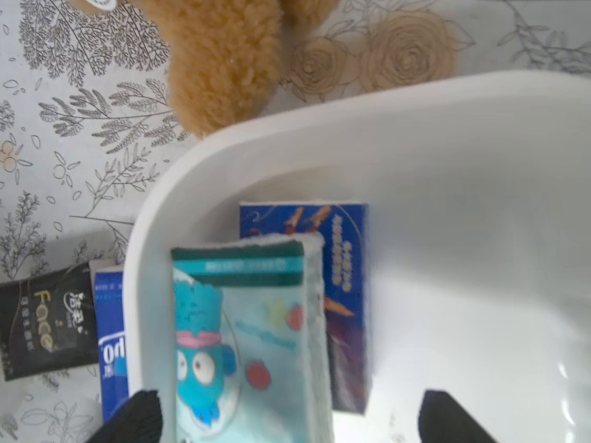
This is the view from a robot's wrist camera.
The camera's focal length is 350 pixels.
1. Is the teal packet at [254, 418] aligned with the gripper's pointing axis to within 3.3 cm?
yes
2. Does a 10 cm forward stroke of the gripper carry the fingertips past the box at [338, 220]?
yes
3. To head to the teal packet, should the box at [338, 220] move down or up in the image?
down
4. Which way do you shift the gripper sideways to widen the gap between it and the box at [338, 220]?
left
